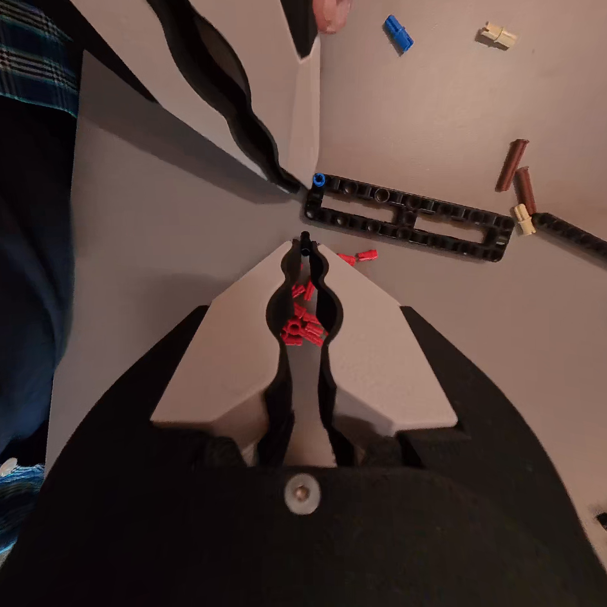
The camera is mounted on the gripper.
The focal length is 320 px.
### The spot at (300, 554) nearer to the lens than the spot at (525, 20)?
yes

### what is distance of the spot at (150, 116) to the camera
(Unit: cm) Use a full sentence.
The image puts the spot at (150, 116) at a depth of 15.3 cm.

### Tell me the distance between the camera and the spot at (596, 200). (Unit: cm) Use a full sentence.
Along the camera's viewing axis, the spot at (596, 200) is 15.4 cm out.

### Would you say the spot at (458, 315) or the spot at (109, 19) is farther from the camera? Use a full sentence.
For the spot at (458, 315) versus the spot at (109, 19), the deeper object is the spot at (458, 315).

### I want to know how far the spot at (244, 355) is from the camera. (Unit: cm) Use a full sentence.
The depth of the spot at (244, 355) is 8.0 cm.

### Can you estimate how far the spot at (596, 200) is from the spot at (109, 19)? (Unit: cm) Use a full sentence.
As the crow flies, the spot at (109, 19) to the spot at (596, 200) is 21.8 cm.

### Length of the straight line joining the spot at (458, 315) and the spot at (244, 355)? (Unit: cm) Use a full sentence.
The straight-line distance between the spot at (458, 315) and the spot at (244, 355) is 14.2 cm.

